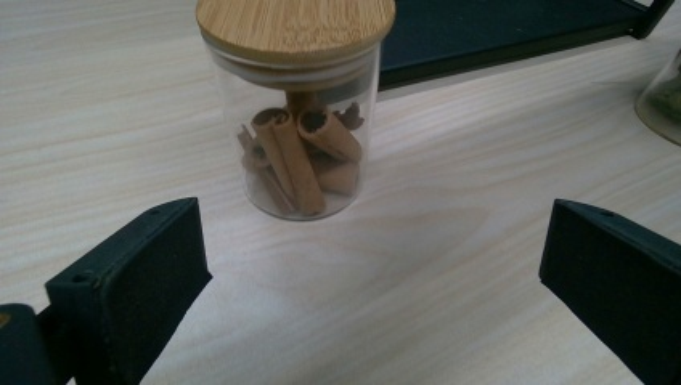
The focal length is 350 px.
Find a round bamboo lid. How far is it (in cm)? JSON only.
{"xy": [269, 31], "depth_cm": 10.4}
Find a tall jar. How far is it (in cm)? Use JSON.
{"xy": [294, 50], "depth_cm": 9.9}
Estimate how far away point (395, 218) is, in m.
0.17
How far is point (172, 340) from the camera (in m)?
0.13
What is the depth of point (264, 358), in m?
0.13
